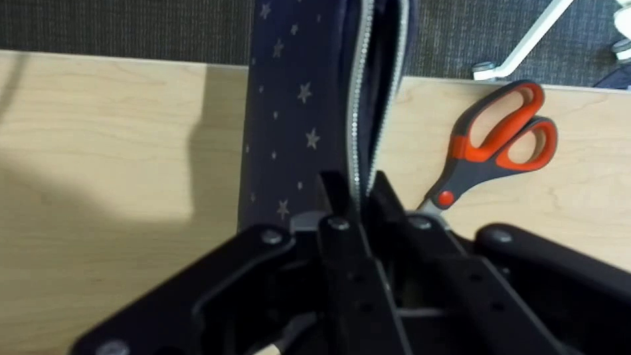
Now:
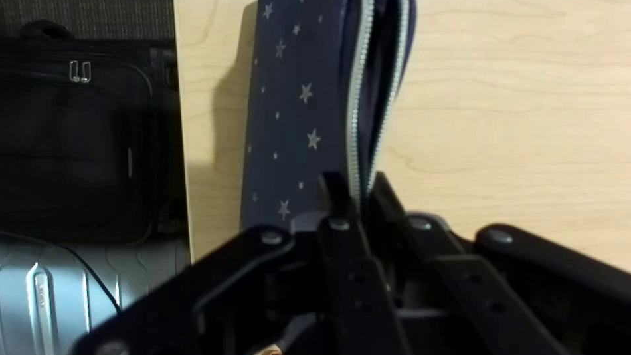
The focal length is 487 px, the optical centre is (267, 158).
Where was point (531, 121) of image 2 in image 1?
[150, 169]
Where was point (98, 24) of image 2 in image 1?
out of view
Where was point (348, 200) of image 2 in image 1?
on the gripper
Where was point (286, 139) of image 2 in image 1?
moved
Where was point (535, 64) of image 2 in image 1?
[146, 121]
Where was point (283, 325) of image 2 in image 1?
on the gripper
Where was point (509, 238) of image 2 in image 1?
on the gripper
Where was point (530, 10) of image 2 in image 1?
[136, 78]
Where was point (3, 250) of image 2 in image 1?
out of view
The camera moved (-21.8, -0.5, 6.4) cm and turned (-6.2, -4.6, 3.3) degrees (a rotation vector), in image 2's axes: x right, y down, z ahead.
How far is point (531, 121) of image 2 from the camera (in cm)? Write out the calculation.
In image 1: (150, 169)
Lens distortion: small
With the camera's turn undone = (150, 169) rotated by (6.2, 4.6, -3.3) degrees = (190, 122)
Shift in x = 190 - 531 = -341 px
Pixels from centre = 190 - 267 = -77 px
Depth = (focal length * move right - pixels from centre * move ahead) / shift = (487 * (-21.8) - (-77) * 6.4) / (-341) = (-10616.6 - (-492.8)) / (-341) = -10123.8 / (-341) = 29.7 cm
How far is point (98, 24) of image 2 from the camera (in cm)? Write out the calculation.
In image 1: out of view, so can't triangulate
Depth by eye: about 99.7 cm
